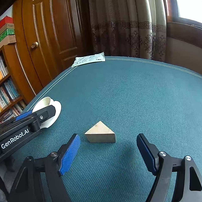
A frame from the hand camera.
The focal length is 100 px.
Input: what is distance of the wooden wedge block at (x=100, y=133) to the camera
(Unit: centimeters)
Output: I'd say 11.0 centimeters.
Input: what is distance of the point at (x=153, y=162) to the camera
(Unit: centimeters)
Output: I'd say 5.7 centimeters.
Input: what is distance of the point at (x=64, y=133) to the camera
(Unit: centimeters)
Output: I'd say 15.1 centimeters.
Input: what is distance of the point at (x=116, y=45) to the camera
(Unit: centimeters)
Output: I'd say 61.5 centimeters.
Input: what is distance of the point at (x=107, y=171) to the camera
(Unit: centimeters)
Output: I'd say 9.6 centimeters.
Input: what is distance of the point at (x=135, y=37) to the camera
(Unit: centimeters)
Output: I'd say 47.1 centimeters.
